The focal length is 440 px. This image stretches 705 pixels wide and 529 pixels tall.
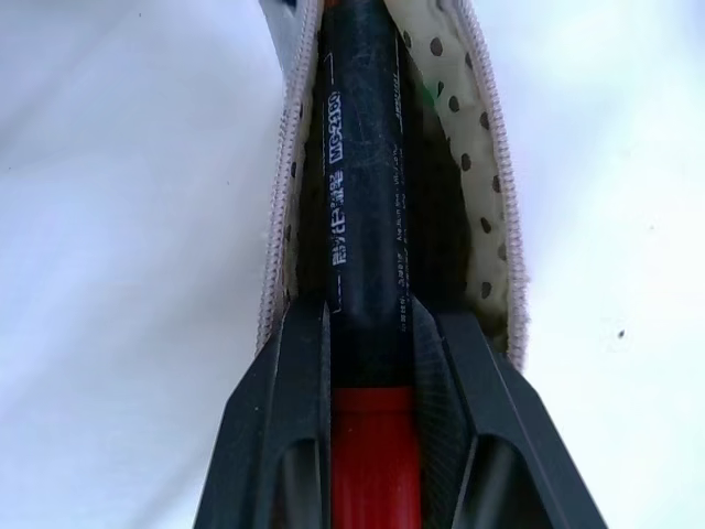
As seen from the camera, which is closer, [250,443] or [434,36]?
[250,443]

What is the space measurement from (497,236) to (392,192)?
0.082 feet

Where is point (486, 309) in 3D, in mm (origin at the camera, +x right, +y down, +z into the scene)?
(30, 9, 93)

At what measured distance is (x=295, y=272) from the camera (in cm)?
10.3

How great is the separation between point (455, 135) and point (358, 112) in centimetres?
2.3

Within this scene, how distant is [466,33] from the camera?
87 mm

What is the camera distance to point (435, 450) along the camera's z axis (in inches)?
2.72

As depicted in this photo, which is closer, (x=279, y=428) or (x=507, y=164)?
(x=279, y=428)

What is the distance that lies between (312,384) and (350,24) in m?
0.081

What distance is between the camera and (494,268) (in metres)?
0.094

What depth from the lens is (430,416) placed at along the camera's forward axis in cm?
7.2

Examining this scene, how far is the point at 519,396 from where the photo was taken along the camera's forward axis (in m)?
0.063

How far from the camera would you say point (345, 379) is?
0.273 ft

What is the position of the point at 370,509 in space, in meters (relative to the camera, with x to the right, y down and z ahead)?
(0.004, 0.042, 0.075)

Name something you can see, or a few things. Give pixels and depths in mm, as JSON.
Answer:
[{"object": "marker", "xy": [364, 165], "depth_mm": 92}]

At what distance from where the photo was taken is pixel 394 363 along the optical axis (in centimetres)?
8.3

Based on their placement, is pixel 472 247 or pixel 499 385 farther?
pixel 472 247
